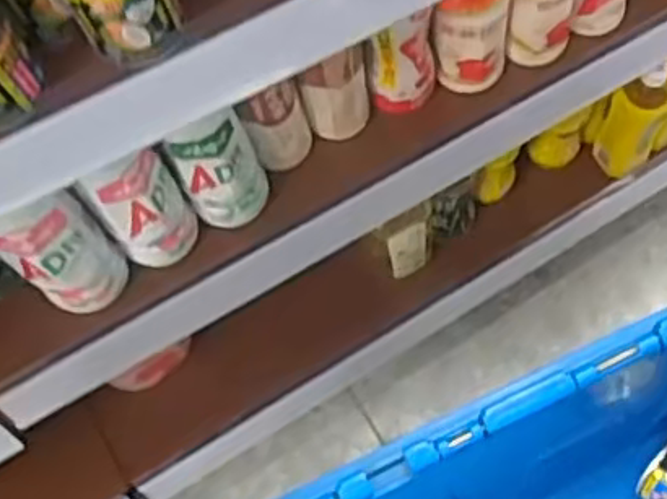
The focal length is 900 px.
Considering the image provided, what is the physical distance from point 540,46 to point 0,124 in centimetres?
47.6

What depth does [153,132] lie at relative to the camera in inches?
21.20

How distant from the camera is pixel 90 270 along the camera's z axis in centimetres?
74.2

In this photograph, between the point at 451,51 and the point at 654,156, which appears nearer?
the point at 451,51

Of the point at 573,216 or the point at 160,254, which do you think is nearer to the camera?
the point at 160,254

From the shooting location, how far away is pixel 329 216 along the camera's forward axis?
0.808 m

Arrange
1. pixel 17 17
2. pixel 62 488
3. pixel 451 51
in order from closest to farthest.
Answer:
pixel 17 17 → pixel 451 51 → pixel 62 488

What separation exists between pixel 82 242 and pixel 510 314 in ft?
2.156

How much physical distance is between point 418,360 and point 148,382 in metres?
0.348

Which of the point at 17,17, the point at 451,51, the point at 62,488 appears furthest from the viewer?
the point at 62,488

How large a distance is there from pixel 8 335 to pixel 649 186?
742 mm

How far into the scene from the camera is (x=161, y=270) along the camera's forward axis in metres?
0.802

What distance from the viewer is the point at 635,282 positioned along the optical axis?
1208 millimetres

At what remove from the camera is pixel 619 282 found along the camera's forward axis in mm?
1208

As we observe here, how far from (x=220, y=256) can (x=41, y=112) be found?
30.6 centimetres

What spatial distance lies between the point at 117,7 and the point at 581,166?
29.32 inches

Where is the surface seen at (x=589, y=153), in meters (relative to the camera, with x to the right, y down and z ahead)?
(0.321, -0.121, 1.098)

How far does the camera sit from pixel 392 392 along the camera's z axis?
118.7 cm

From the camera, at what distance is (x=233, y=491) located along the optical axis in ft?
3.818

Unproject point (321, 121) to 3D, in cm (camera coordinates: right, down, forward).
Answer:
(-0.9, -11.6, 82.5)

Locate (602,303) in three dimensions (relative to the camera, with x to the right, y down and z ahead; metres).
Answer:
(0.370, 0.075, 1.205)

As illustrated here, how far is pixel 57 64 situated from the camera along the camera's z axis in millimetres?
526

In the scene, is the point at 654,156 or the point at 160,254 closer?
the point at 160,254
